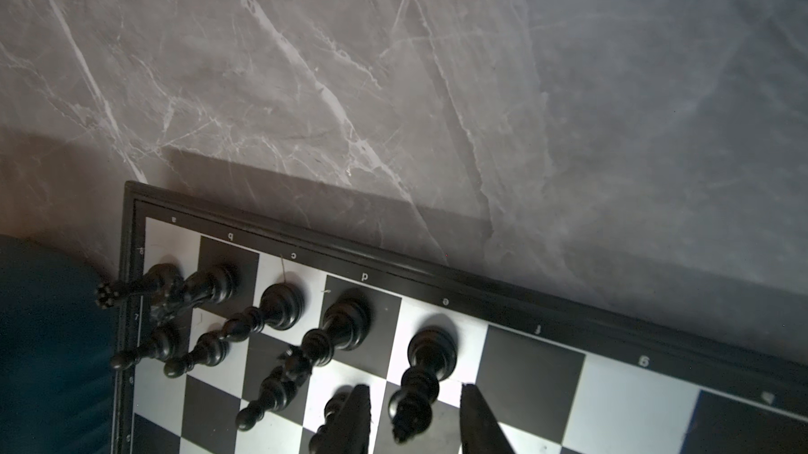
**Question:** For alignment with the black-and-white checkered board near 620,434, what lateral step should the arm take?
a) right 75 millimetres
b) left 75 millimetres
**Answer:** a

